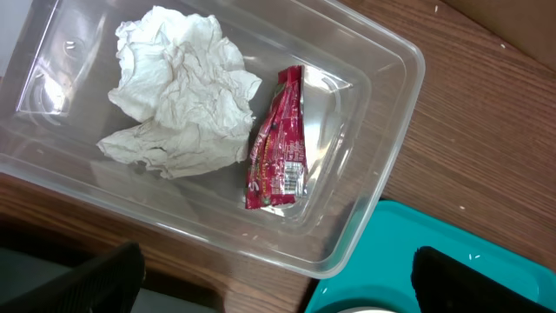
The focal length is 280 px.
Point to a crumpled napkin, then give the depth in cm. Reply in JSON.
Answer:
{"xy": [178, 87], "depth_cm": 24.4}

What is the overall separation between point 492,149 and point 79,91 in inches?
18.21

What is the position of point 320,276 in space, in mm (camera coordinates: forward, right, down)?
(205, 30, 87)

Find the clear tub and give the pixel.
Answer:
(382,165)

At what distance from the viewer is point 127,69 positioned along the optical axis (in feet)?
0.827

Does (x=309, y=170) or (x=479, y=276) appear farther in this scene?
(x=309, y=170)

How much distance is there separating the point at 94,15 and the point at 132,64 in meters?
0.070

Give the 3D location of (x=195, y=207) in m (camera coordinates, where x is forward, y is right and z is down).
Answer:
(0.292, -0.086, 0.052)

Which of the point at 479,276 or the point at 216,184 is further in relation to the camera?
the point at 216,184

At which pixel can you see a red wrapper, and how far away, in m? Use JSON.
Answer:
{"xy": [278, 140], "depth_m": 0.263}

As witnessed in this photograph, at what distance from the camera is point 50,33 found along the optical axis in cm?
26.2

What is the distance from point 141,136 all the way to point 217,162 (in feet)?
0.237

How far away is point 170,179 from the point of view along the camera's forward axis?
284 mm

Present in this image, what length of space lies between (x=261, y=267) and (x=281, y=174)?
11.3 centimetres

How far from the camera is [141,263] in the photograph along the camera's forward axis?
95 mm

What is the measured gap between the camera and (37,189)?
274mm

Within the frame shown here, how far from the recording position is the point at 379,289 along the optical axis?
32.7 cm

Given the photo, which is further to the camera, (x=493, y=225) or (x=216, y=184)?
(x=493, y=225)

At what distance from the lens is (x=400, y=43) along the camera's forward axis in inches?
7.80

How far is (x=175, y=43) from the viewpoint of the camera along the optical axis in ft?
0.804
